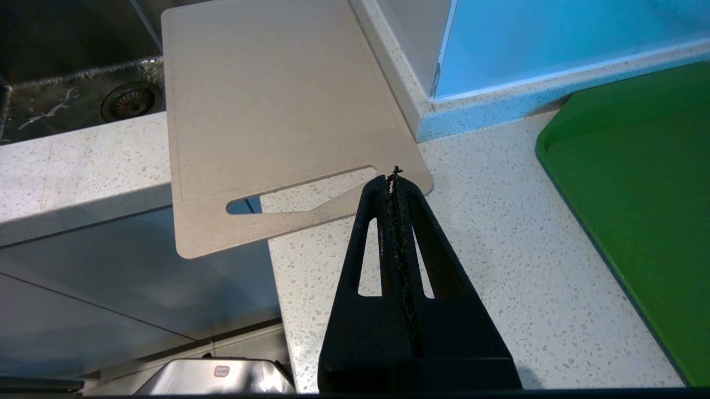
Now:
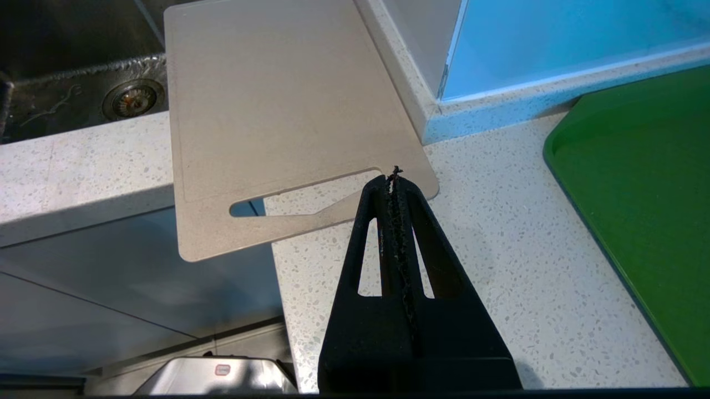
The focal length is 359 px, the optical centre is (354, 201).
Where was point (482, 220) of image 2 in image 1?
[476, 215]
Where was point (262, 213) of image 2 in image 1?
[258, 210]
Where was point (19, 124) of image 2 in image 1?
[17, 127]
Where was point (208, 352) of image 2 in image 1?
[207, 354]
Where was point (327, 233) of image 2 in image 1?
[323, 230]
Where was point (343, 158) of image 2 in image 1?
[338, 156]
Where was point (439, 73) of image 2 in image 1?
[431, 72]
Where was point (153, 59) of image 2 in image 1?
[151, 61]
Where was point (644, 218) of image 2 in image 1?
[635, 212]
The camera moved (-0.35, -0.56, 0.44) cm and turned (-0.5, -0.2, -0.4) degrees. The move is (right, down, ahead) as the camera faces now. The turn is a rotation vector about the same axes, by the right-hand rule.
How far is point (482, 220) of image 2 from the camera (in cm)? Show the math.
In image 1: (476, 215)
Lens distortion: small
Without the rotation = (476, 215) rotated by (0.5, 0.2, 0.4) degrees = (477, 213)
Disparity in y = 213 - 220 = -7 px, too small to triangulate
Depth: about 32.1 cm
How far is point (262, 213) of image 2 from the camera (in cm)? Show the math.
In image 1: (258, 210)
Lens distortion: small
Without the rotation = (258, 210) rotated by (0.5, 0.2, 0.4) degrees = (259, 206)
Disparity in y = 206 - 213 = -7 px, too small to triangulate
Depth: about 34.3 cm
